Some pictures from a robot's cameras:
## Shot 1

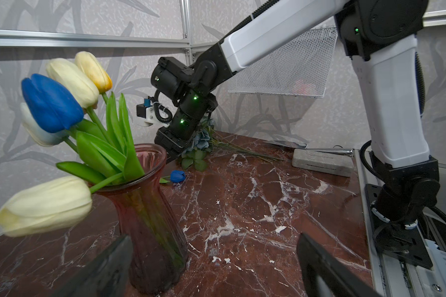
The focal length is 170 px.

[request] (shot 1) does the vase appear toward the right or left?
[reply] left
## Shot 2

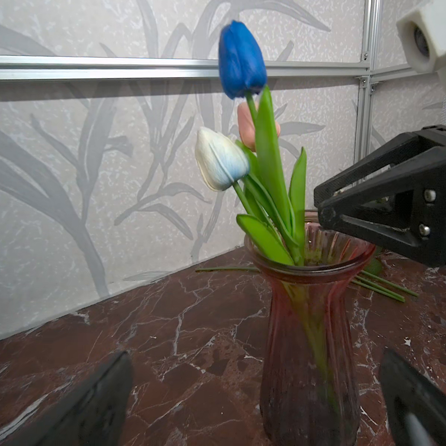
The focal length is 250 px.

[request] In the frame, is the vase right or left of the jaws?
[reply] right
